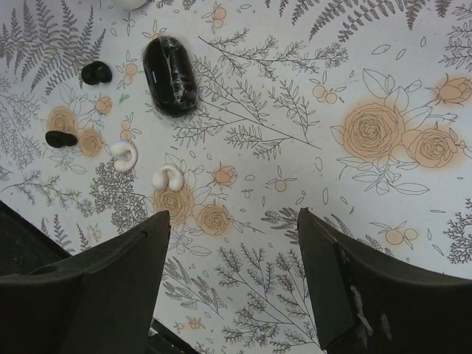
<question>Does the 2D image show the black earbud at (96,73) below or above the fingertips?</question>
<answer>Above</answer>
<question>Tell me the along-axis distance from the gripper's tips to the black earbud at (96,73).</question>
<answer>~16.9 cm</answer>
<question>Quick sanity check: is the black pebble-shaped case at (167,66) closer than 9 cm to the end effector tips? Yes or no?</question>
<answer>No</answer>
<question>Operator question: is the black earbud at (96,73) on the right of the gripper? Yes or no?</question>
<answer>No</answer>
